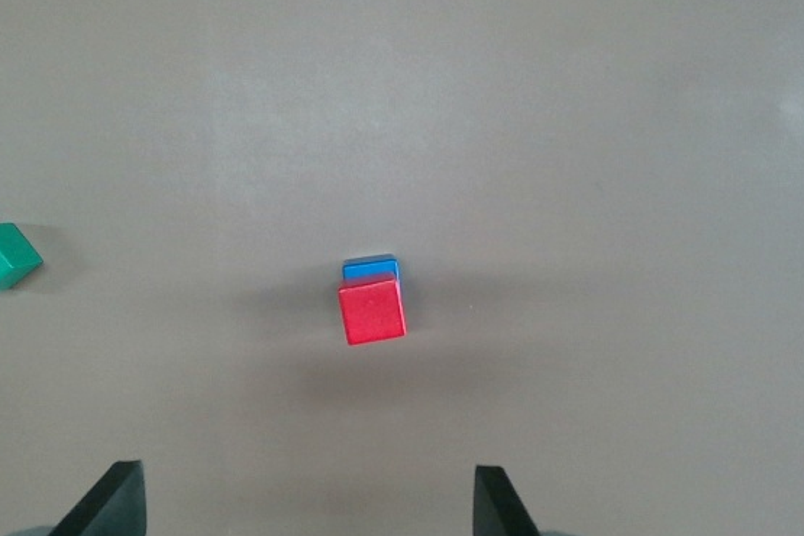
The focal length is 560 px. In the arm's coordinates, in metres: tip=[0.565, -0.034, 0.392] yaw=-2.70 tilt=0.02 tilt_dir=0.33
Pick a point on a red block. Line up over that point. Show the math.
Red block: pixel (371, 300)
Spot straight below the gripper: (340, 304)
Gap right in the image ~ 0.025 m
Gap up in the image ~ 0.002 m
Image right, in the arm's axes = (cos(yaw), sin(yaw)) = (cos(-2.70), sin(-2.70)) = (-0.904, -0.427)
Image up, in the arm's axes = (-sin(yaw), cos(yaw)) = (0.427, -0.904)
Move = gap right * image right + gap up * image up = 0.025 * (-0.904, -0.427) + 0.002 * (0.427, -0.904) = (-0.022, -0.012) m
New position = tip + move = (0.565, -0.034) + (-0.022, -0.012) = (0.543, -0.046) m
Length of the move = sqrt((-0.022)**2 + (-0.012)**2) = 0.025 m
Already lined up (within 0.02 m)? 0.025 >= 0.02, so no
